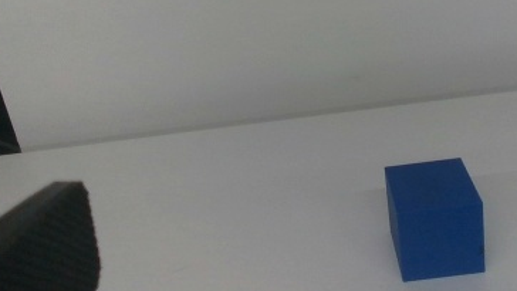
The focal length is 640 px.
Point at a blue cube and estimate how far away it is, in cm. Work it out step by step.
Location: (435, 220)
Edge pixels: (430, 162), (444, 278)
Span in the image = √((444 - 430)² + (278 - 162)²) = 117 px
Physical span ≈ 6.9 cm
Distance from the camera = focal length · physical span / span in the image = 640 · 6.9 / 117 = 37.7 cm
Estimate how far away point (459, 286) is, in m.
0.386
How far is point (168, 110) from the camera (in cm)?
63.7
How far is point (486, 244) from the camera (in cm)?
41.7
